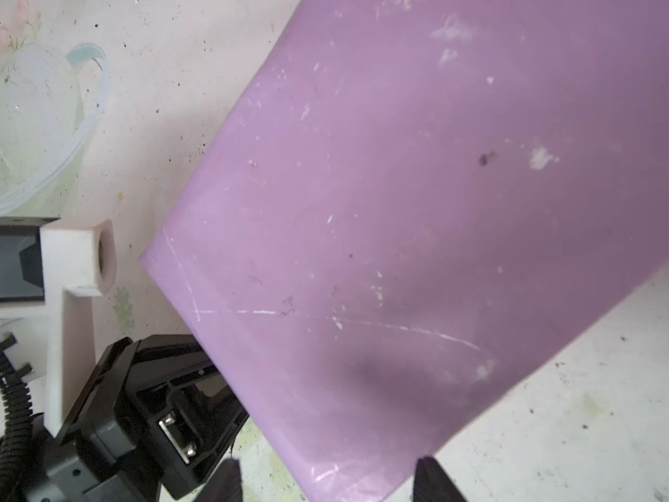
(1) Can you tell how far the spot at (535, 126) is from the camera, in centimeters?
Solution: Approximately 10.2 cm.
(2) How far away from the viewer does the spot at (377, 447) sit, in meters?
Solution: Approximately 0.116 m.
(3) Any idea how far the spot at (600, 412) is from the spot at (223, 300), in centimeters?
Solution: Approximately 16.6 cm.
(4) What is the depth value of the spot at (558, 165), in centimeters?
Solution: Approximately 9.9 cm.
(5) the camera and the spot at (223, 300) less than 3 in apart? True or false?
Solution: False.
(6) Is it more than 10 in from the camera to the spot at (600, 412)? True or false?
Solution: False.
